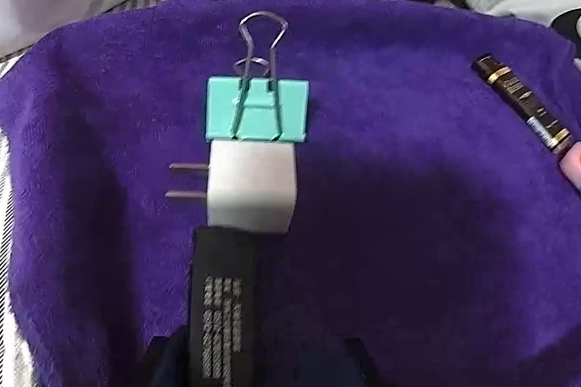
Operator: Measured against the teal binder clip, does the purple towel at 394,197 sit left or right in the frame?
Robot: right
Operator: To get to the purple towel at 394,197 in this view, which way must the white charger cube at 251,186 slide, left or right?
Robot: right
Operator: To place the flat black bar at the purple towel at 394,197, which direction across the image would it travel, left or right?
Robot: right
